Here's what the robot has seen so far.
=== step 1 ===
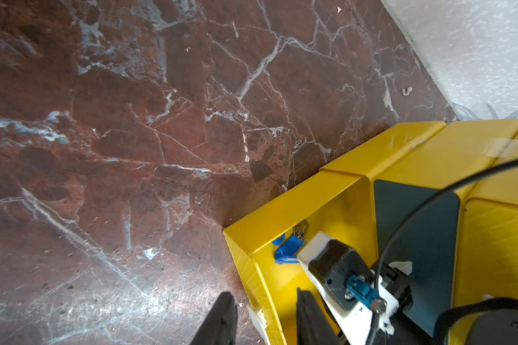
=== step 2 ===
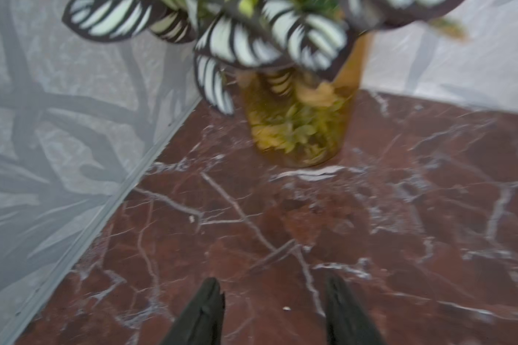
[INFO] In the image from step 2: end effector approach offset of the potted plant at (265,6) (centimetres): 10
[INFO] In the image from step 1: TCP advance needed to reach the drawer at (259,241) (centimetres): 8
